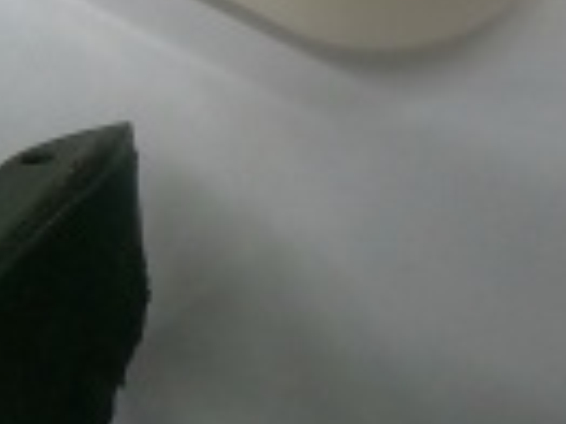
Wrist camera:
Is it the spot at (x=28, y=335) or the spot at (x=477, y=58) that's closer to the camera? Answer in a sentence.
The nearer to the camera, of the spot at (x=28, y=335) and the spot at (x=477, y=58), is the spot at (x=28, y=335).

Given the spot at (x=2, y=222) and the spot at (x=166, y=378), return the one farther from the camera. Answer in a sentence.
Of the two, the spot at (x=2, y=222) and the spot at (x=166, y=378), the farther is the spot at (x=166, y=378).

When you look at this picture and think about how far things are from the camera, which would you say is nearer, the spot at (x=546, y=62) or the spot at (x=36, y=205)? Answer in a sentence.
When the spot at (x=546, y=62) and the spot at (x=36, y=205) are compared by distance to the camera, the closer is the spot at (x=36, y=205).

the depth at the spot at (x=304, y=140)? I need it in inches. Answer in a sentence.
In this image, the depth of the spot at (x=304, y=140) is roughly 4.7 inches.

Judging from the image, how far is the spot at (x=304, y=140) from the spot at (x=166, y=378)? I need it in inches. Answer in a sentence.
The spot at (x=304, y=140) and the spot at (x=166, y=378) sit about 1.3 inches from each other.

